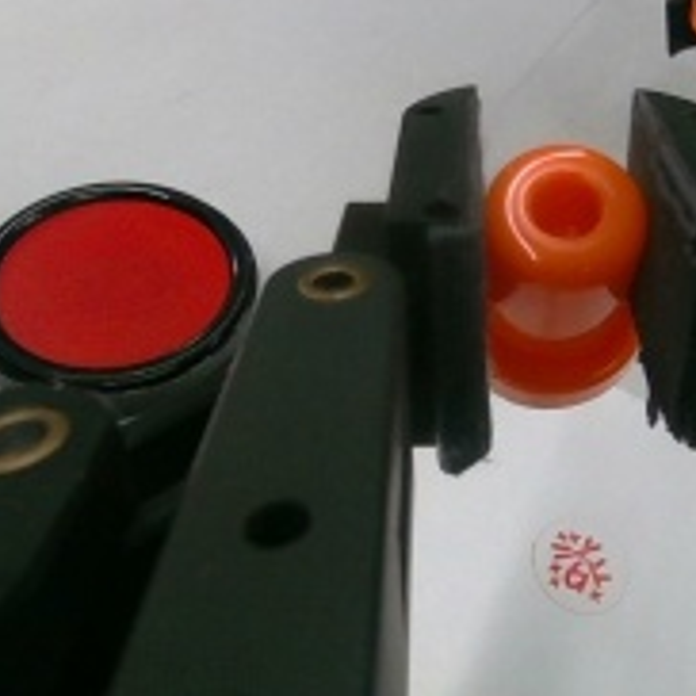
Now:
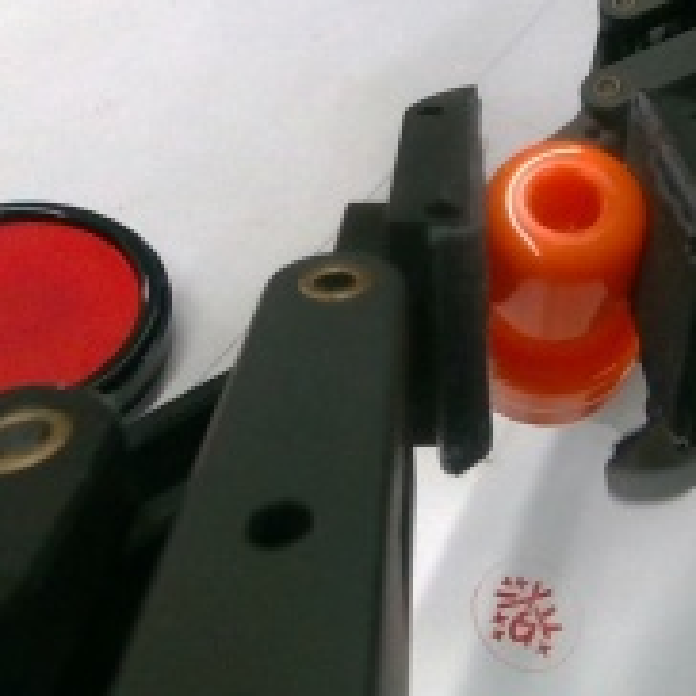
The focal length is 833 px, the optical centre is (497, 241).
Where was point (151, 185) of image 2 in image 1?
[229, 169]
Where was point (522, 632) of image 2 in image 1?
[575, 581]
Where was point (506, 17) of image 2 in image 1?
[550, 17]
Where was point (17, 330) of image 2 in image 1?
[124, 298]
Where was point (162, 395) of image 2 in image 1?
hidden
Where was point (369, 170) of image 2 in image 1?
hidden
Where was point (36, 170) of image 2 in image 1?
[125, 153]
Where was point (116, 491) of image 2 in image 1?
on the gripper
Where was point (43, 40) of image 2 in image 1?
[124, 31]
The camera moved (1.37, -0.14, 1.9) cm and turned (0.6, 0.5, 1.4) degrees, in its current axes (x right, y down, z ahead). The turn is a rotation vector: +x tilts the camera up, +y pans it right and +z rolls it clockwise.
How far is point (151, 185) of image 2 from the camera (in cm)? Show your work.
Match in image 1: (229, 169)
Lens distortion: small
With the camera's turn undone = (229, 169) rotated by (-0.6, -0.5, -1.4) degrees = (220, 184)
Parallax in x = 220 - 151 = 69 px
Pixels from centre = 220 - 497 = -277 px
Depth = (focal length * move right - pixels from centre * move ahead) / parallax = (833 * 1.37 - (-277) * 1.9) / 69 = (1141.21 - (-526.3)) / 69 = 1667.51 / 69 = 24.2 cm
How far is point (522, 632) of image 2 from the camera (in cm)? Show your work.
Match in image 1: (575, 581)
Lens distortion: small
With the camera's turn undone = (575, 581) rotated by (-0.6, -0.5, -1.4) degrees = (576, 589)
Parallax in x = 576 - 522 = 54 px
Pixels from centre = 576 - 497 = 79 px
Depth = (focal length * move right - pixels from centre * move ahead) / parallax = (833 * 1.37 - 79 * 1.9) / 54 = (1141.21 - 150.1) / 54 = 991.11 / 54 = 18.4 cm
